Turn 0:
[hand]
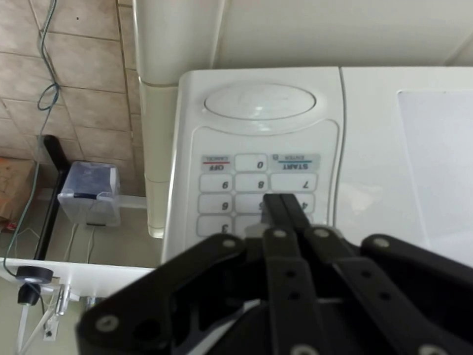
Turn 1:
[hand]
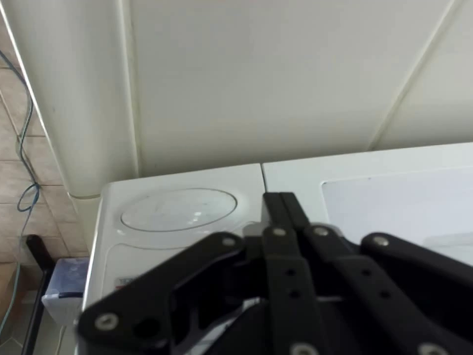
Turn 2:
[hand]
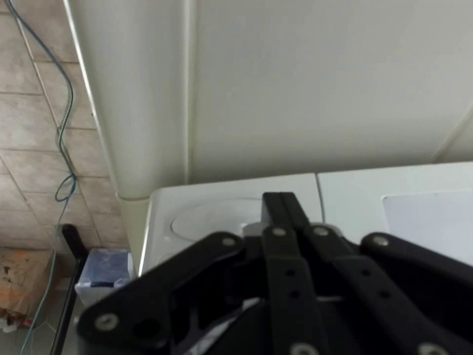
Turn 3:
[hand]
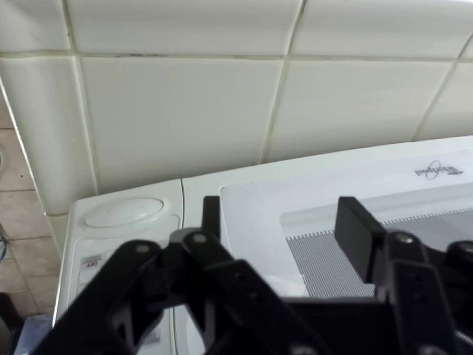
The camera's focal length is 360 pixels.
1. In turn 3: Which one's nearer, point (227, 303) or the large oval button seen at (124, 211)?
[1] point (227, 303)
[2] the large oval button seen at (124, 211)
[1] point (227, 303)
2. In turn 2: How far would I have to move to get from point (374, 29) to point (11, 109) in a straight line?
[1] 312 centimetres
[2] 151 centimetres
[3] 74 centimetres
[2] 151 centimetres
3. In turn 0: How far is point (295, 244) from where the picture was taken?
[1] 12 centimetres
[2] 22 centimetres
[1] 12 centimetres
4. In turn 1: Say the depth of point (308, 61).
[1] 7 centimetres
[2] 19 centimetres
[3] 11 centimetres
[2] 19 centimetres
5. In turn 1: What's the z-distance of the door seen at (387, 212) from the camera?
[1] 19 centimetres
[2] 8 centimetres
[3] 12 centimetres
[1] 19 centimetres
